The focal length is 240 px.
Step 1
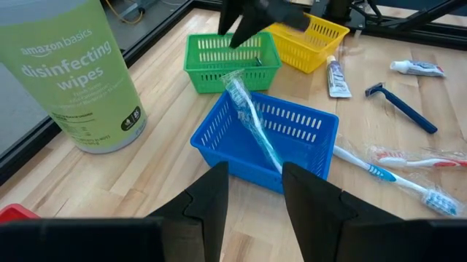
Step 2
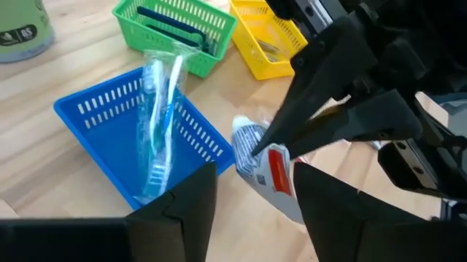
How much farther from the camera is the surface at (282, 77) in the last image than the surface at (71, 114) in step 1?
17.4 cm
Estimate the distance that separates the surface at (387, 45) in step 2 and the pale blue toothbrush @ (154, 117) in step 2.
21.5 cm
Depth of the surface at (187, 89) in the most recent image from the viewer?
35.0 cm
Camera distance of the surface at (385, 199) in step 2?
38.1 cm
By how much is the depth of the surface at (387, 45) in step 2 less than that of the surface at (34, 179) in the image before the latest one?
17.9 cm
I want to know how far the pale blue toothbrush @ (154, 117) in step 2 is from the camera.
25.5 cm
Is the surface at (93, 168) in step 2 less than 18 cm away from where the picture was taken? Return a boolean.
false
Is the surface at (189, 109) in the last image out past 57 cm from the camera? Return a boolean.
false
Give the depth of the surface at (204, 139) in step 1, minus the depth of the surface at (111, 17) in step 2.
-7.5 cm
